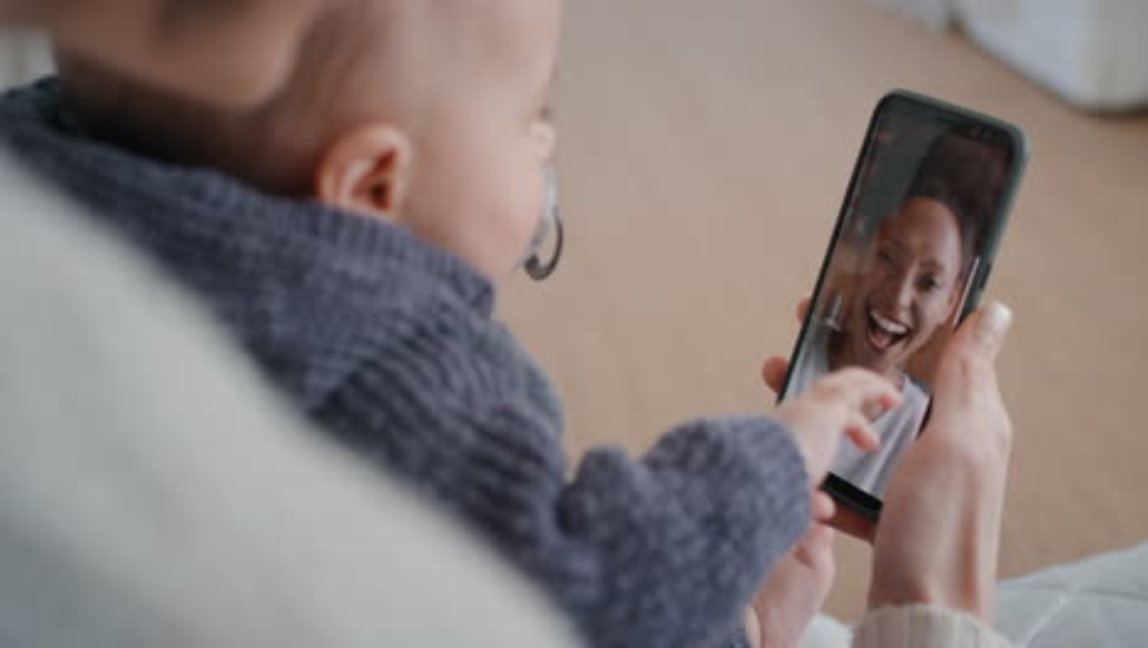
- the spot at pixel column 818, row 359 z distance from camera: 58.6 centimetres
- the smartphone distance to camera: 56.3 centimetres
- the spot at pixel column 970, row 168 vs the spot at pixel column 143, row 519 depth delta: 24.1 centimetres
- Distance (the spot at pixel column 818, row 359, the smartphone at column 908, row 268): 4.8 centimetres
- the spot at pixel column 18, row 389 z distance from camera: 31.0 centimetres
